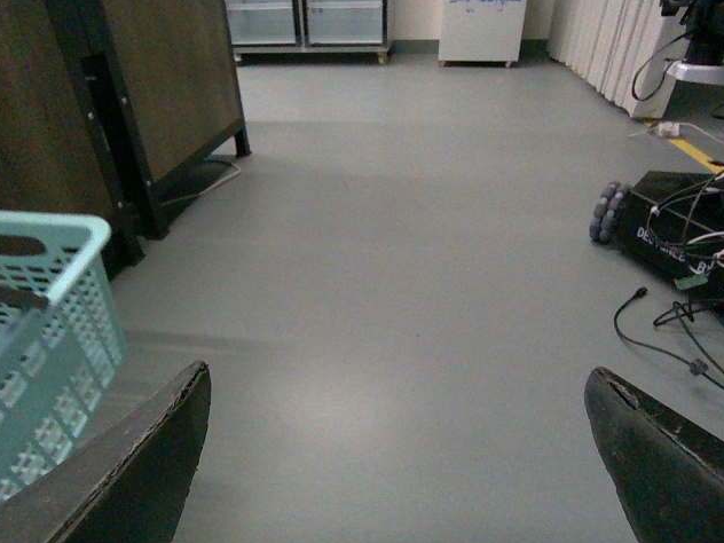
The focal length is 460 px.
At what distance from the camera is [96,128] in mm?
983

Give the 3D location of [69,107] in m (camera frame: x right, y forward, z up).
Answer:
(-0.591, 0.915, 0.332)

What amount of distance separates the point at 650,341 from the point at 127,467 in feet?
3.343

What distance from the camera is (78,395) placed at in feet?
1.469

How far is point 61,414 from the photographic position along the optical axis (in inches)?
16.96

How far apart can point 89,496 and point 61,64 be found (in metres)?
1.092

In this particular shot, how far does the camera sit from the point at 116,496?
0.066m

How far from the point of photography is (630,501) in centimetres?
8.5

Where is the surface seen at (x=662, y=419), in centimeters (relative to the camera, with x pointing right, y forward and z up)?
(5.3, 7.9, -2.6)

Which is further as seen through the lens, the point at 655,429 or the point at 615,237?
the point at 615,237

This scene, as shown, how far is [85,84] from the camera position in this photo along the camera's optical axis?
949 mm

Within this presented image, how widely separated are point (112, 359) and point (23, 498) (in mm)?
543

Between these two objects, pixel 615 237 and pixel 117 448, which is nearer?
pixel 117 448

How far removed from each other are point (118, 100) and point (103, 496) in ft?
3.838

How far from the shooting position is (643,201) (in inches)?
40.20

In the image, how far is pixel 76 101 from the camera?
93.0 cm

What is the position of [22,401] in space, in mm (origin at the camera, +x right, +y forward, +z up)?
(-285, 376, -109)

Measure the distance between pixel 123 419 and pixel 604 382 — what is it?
0.092 metres

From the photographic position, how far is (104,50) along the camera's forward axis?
3.250 ft

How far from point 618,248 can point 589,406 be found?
125.1 centimetres

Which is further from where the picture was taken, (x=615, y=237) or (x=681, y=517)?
(x=615, y=237)
